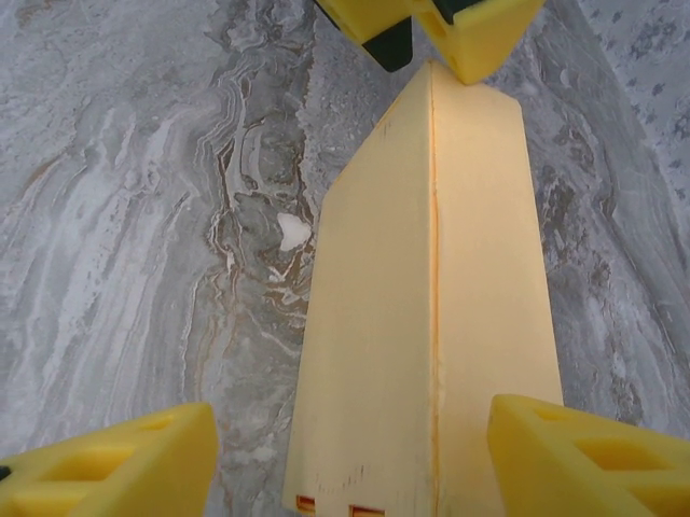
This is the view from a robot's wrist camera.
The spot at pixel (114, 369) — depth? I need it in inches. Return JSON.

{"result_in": 6.3}

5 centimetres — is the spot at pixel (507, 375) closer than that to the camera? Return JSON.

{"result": false}

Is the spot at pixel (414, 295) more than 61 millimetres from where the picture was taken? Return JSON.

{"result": true}

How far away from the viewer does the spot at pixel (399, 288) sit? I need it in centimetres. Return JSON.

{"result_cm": 12.6}

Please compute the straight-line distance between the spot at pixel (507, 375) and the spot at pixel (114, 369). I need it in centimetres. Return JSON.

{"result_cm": 14.1}

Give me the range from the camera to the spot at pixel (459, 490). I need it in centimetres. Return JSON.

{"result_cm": 9.3}

